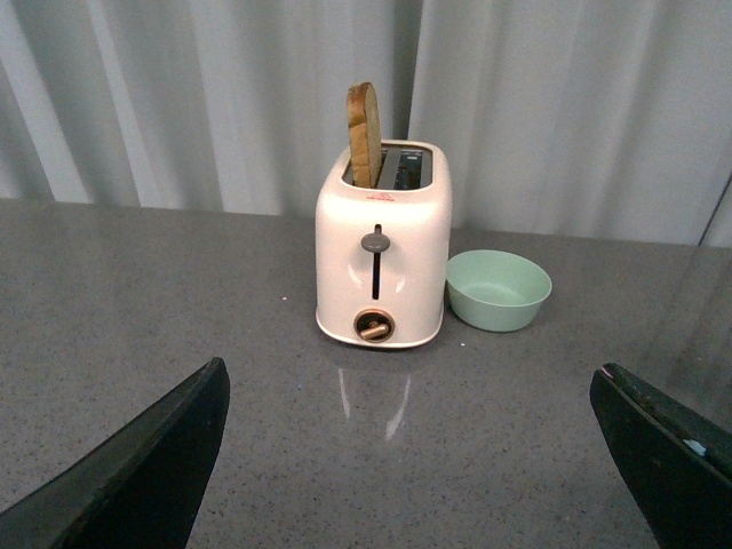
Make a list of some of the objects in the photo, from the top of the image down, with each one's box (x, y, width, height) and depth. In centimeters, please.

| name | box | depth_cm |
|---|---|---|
| bread slice | [347, 82, 35, 107] | 41.8 |
| white toaster | [316, 141, 136, 207] | 39.8 |
| green bowl | [447, 250, 105, 82] | 57.2 |

